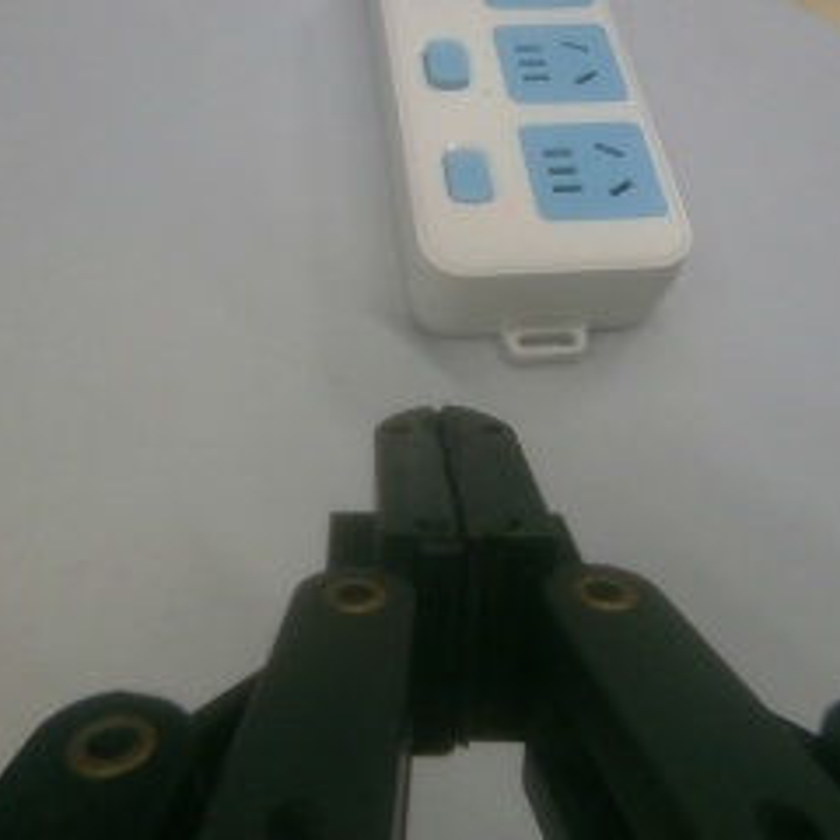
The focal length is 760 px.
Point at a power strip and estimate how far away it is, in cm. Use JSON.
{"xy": [540, 148], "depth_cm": 20.4}
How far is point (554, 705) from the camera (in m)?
0.073
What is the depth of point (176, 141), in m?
0.240
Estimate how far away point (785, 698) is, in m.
0.170
